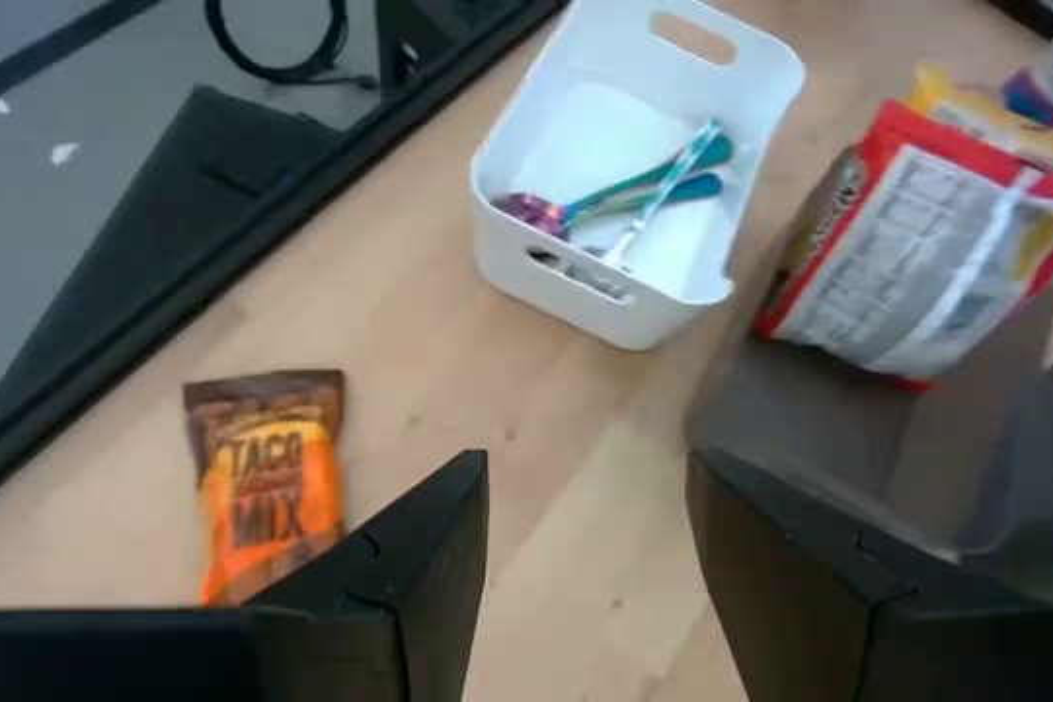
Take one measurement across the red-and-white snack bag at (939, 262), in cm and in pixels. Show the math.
True size ≈ 13.3 cm
Opposite edges: (899, 379), (982, 141)
Apparent size = √((982 − 899)² + (379 − 141)²) = 252 px
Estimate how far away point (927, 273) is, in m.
0.30
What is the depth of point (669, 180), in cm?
39.9
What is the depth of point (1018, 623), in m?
0.04
